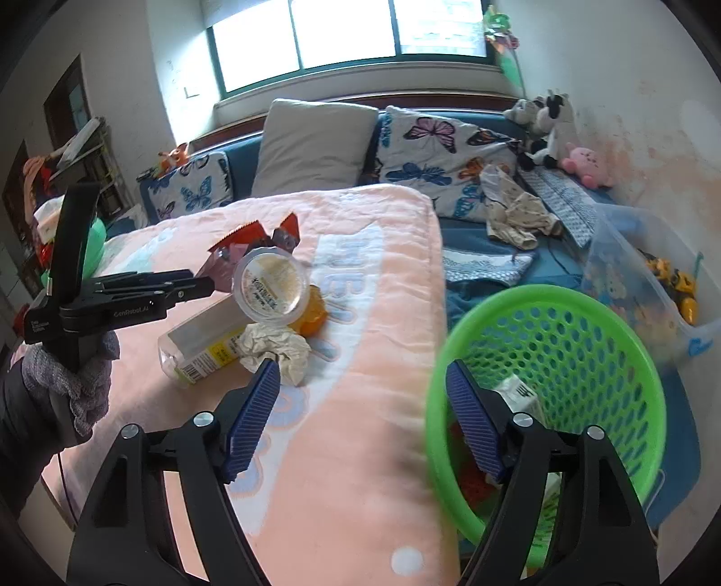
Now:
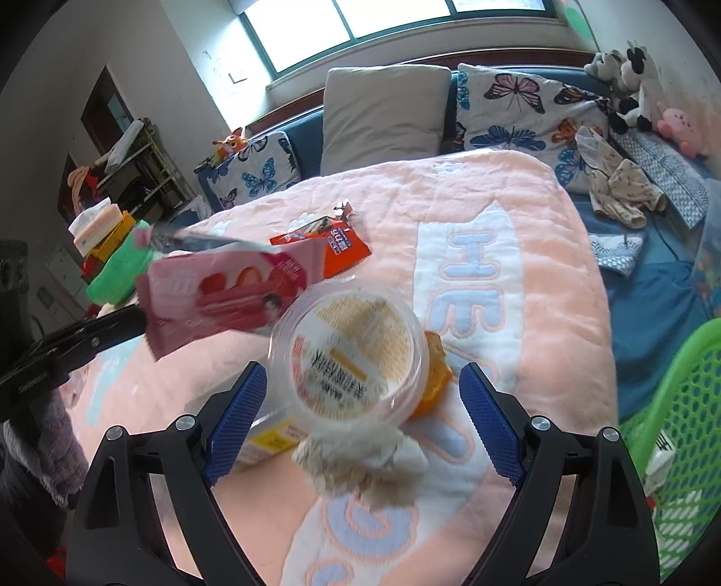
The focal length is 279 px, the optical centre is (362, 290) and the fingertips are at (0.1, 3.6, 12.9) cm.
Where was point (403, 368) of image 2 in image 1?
[296, 295]
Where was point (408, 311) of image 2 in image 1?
[301, 267]
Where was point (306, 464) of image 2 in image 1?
[243, 344]
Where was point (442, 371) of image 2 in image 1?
[321, 310]
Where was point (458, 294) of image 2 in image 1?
[338, 275]
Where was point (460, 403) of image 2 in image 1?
[333, 330]
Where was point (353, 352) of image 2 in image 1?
[271, 282]
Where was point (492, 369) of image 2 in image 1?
[353, 312]
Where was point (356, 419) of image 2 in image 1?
[271, 316]
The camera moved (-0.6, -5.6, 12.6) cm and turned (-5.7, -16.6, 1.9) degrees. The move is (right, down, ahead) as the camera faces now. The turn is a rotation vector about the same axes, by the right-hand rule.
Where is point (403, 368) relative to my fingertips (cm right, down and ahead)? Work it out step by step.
Same point in image 1: (296, 295)
Lens distortion: small
Corrected for the turn = (296, 295) rotated by (5.7, 16.6, -1.9) degrees = (378, 268)
Shift in y = 268 - 368 = -100 px
Pixels from centre = 268 - 290 = -22 px
Depth = (focal length * move down - pixels from centre * move ahead) / shift = (279 * (-5.6) - (-22) * 12.6) / (-100) = (-1562.4 - (-277.2)) / (-100) = -1285.2 / (-100) = 12.9 cm
Right of the camera: about 2.0 cm
Down from the camera: about 3.7 cm
From the fingertips = (right, down, depth) - fingertips = (2.0, 3.7, 12.9) - (0.1, 3.6, 12.9) = (1.9, 0.1, 0.0) cm
Would the fingertips close on that exact spot? yes
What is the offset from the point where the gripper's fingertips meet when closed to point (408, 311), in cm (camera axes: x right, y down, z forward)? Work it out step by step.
Same point in image 1: (301, 267)
Lens distortion: small
Corrected for the turn = (301, 267) rotated by (5.7, 16.6, -1.9) degrees = (381, 240)
Shift in y = 240 - 311 = -71 px
Pixels from centre = 240 - 290 = -50 px
Depth = (focal length * move down - pixels from centre * move ahead) / shift = (279 * (-5.6) - (-50) * 12.6) / (-71) = (-1562.4 - (-630)) / (-71) = -932.4 / (-71) = 13.1 cm
Right of the camera = (x - centre x) * depth / focal length = (408 - 362) * 13.1 / 279 = 2.2 cm
Down from the camera = (y - centre y) * depth / focal length = (311 - 290) * 13.1 / 279 = 1.0 cm
From the fingertips = (right, down, depth) - fingertips = (2.2, 1.0, 13.1) - (0.1, 3.6, 12.9) = (2.1, -2.6, 0.2) cm
Would the fingertips close on that exact spot? no
